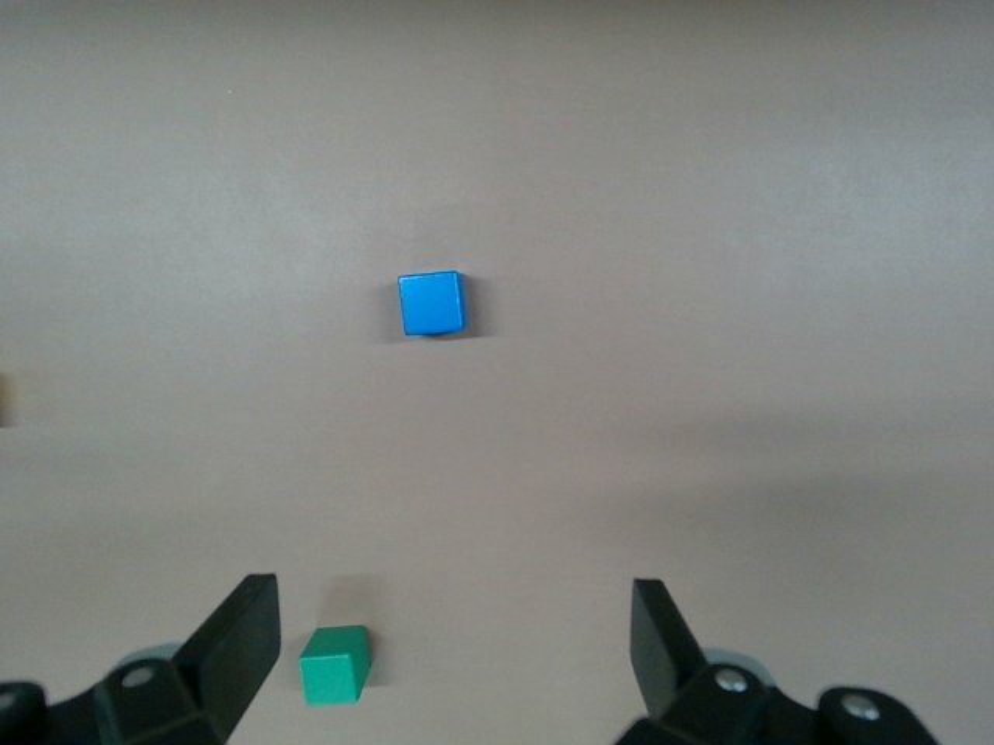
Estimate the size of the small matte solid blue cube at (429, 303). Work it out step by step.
Actual span ≈ 5.2 cm
Edges: (402, 307), (463, 300)
Apparent span = √((463 - 402)² + (307 - 300)²) = 61 px
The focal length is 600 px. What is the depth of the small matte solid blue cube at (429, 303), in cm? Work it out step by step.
Depth = focal length · actual span / apparent span = 600 · 5.2 / 61 = 51.1 cm
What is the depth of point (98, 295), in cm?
55.4
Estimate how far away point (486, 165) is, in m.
0.533
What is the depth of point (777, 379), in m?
0.550
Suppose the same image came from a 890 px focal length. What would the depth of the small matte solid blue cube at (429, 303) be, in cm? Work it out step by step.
Depth = focal length · actual span / apparent span = 890 · 5.2 / 61 = 75.9 cm
